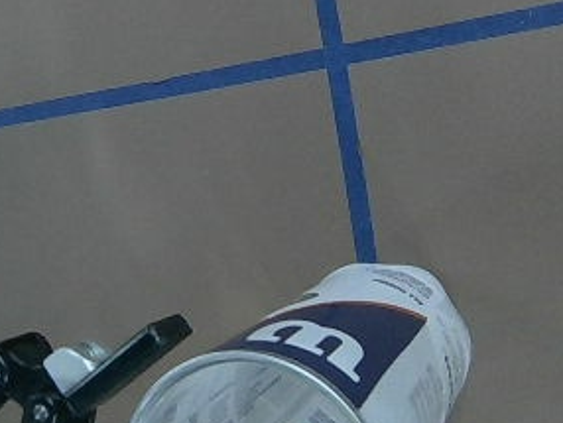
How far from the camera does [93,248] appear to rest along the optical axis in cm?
49.3

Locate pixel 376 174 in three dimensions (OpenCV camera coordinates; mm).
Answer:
(45, -18, 444)

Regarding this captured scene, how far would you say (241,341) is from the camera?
0.293 metres

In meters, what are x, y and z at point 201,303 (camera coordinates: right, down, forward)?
(-0.042, 0.048, 0.478)

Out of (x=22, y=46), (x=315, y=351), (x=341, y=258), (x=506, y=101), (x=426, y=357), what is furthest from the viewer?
(x=22, y=46)

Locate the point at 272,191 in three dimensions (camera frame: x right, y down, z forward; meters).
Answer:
(-0.005, -0.010, 0.459)

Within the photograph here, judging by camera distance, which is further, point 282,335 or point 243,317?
point 243,317

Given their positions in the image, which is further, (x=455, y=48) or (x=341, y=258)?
(x=341, y=258)

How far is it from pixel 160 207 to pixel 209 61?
82 mm

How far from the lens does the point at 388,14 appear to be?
1.418ft

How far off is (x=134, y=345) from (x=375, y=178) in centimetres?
21.7

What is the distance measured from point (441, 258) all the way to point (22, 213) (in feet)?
0.754

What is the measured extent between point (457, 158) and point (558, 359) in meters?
0.099

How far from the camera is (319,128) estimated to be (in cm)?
44.8

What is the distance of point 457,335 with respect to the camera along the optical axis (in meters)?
0.395

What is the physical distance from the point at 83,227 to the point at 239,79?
121 mm

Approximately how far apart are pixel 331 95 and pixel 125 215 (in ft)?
0.426

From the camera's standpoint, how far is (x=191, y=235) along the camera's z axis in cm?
47.5

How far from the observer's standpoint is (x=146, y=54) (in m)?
0.470

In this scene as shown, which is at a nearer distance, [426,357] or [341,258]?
[426,357]

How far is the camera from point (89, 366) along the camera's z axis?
25.7 centimetres

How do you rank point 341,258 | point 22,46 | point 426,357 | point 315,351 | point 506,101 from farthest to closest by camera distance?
point 22,46, point 341,258, point 506,101, point 426,357, point 315,351

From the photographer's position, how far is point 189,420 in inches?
11.30
